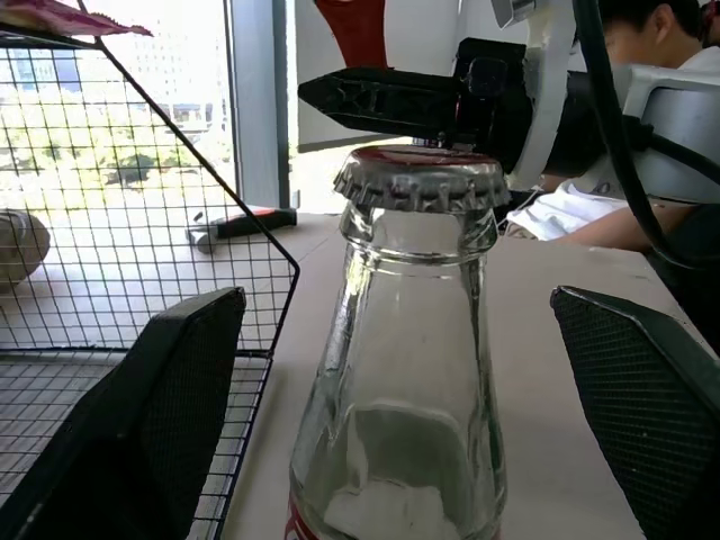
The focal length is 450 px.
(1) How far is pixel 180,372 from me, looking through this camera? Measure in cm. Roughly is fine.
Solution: 7
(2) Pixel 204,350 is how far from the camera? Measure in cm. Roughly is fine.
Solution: 8
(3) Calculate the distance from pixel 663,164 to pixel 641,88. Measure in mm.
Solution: 31
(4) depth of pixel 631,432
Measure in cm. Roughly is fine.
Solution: 7
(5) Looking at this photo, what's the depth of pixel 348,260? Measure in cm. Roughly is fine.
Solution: 9
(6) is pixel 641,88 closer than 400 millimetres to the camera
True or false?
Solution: true
